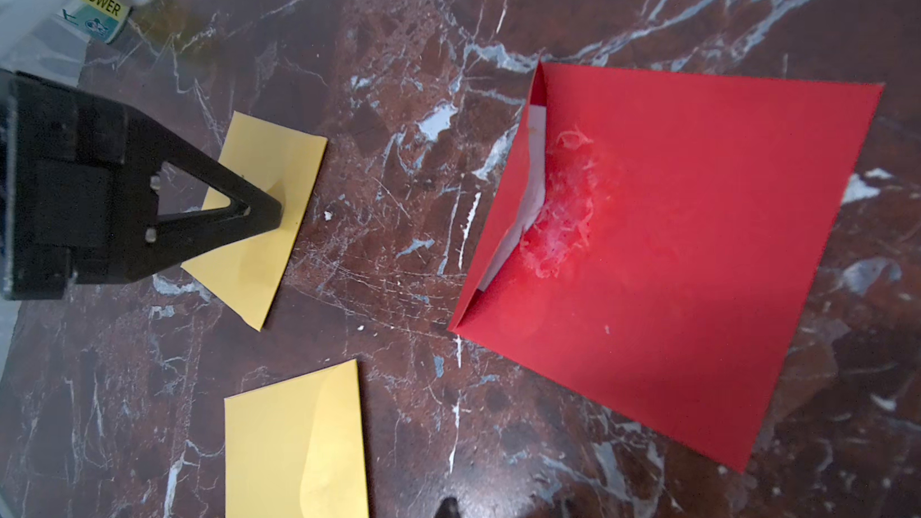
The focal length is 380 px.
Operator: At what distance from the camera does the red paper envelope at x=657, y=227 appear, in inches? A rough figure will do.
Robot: The camera is 5 in from the red paper envelope at x=657, y=227.
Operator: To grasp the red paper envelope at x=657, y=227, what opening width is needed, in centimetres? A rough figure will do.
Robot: My estimate is 11 cm.
